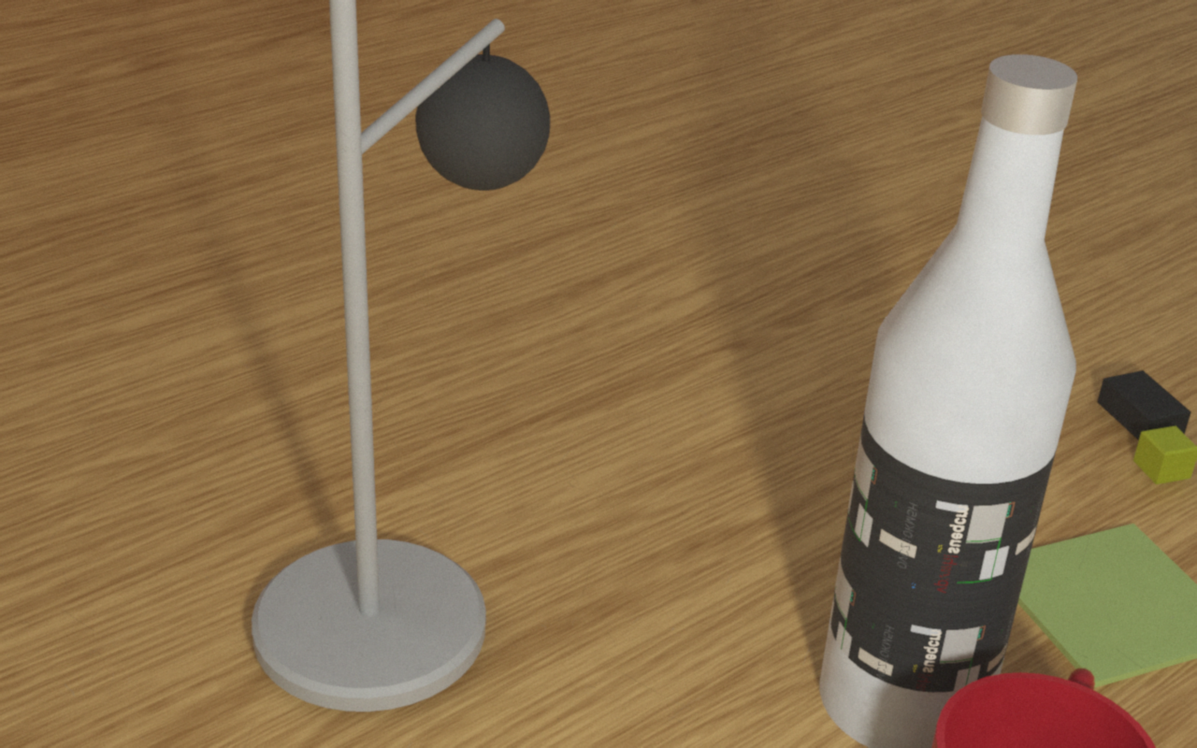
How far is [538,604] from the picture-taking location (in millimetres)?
775

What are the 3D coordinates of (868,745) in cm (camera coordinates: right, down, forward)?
(11.7, 16.1, 70.8)

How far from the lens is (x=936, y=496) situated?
627 mm

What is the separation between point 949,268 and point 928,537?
0.109 metres

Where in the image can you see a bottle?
(957, 435)

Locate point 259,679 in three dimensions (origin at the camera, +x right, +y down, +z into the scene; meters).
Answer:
(-0.150, 0.135, 0.726)

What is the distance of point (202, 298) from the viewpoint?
98.8 cm

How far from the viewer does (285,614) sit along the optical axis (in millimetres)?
741

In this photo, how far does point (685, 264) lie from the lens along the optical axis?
1.049 meters

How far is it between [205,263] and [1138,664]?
599 millimetres

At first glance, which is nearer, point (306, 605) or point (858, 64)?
point (306, 605)

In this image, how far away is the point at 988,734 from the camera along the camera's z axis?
2.115 ft

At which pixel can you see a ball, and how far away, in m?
(484, 124), 0.661 m

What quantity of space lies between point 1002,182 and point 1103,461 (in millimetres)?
360

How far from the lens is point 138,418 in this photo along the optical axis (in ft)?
2.900

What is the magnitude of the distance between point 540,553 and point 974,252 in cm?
29.9

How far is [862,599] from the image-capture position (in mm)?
676

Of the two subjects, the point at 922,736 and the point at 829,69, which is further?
the point at 829,69

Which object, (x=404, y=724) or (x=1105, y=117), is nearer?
(x=404, y=724)
